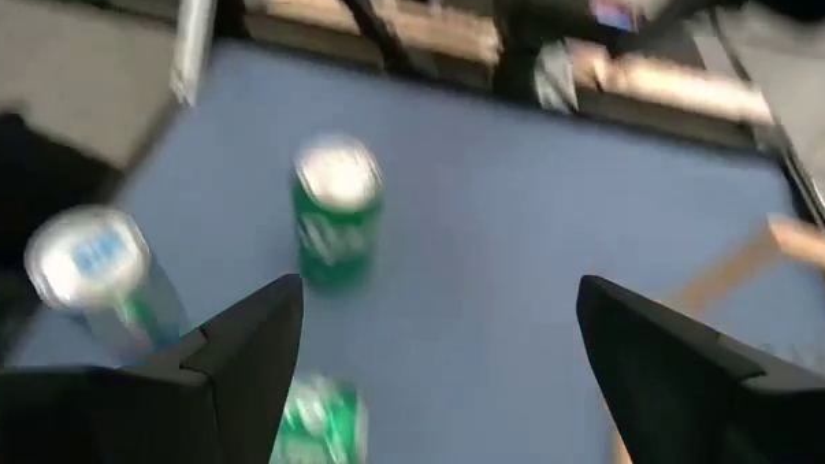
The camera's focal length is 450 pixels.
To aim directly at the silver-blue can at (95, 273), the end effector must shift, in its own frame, down.
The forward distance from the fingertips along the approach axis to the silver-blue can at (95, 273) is 3.8 inches.
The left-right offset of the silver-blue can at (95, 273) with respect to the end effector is 6.3 inches to the left.
